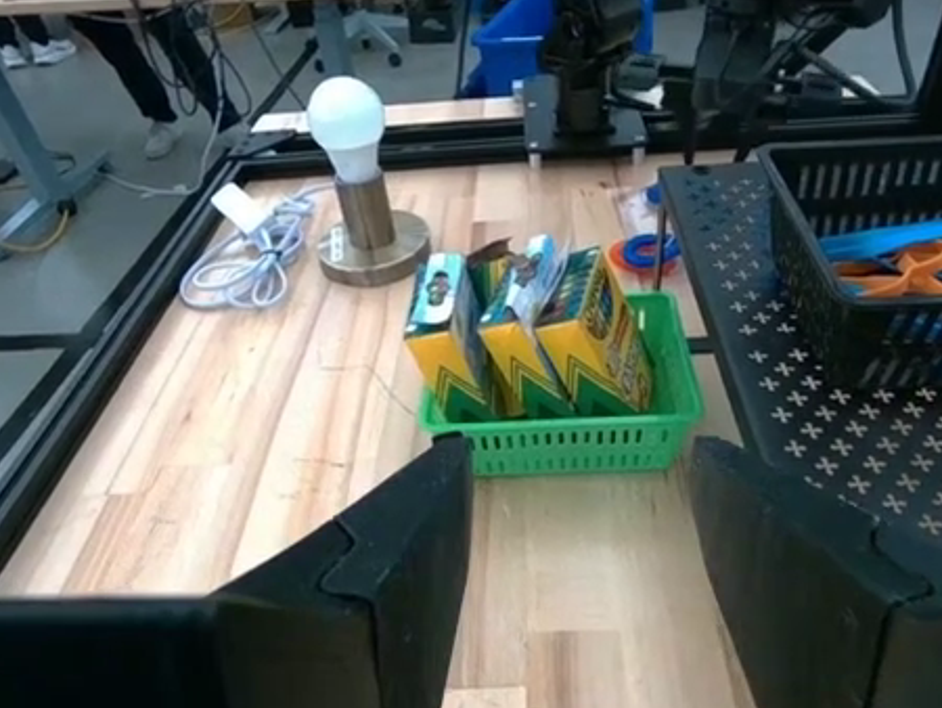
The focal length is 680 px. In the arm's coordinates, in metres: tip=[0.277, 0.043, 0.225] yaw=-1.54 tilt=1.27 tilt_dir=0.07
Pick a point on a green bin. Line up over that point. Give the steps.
Green bin: pixel (562, 399)
Where the gripper would land: below the picture
Offset right in the picture ≈ -0.010 m
Offset up in the picture ≈ 0.213 m
Picture right, in the arm's axes = (cos(yaw), sin(yaw)) = (cos(-1.54), sin(-1.54)) = (0.031, -1.000)
Picture up, in the arm's axes = (-sin(yaw), cos(yaw)) = (1.000, 0.031)
Move = offset right × picture right + offset up × picture up = -0.010 × (0.031, -1.000) + 0.213 × (1.000, 0.031) = (0.213, 0.017) m
New position = tip + move = (0.277, 0.043) + (0.213, 0.017) = (0.490, 0.060) m
Length of the move = √(0.213² + 0.017²) = 0.214 m
Lined up to begin with (within 0.02 m)? 0.214 ≥ 0.02, so no
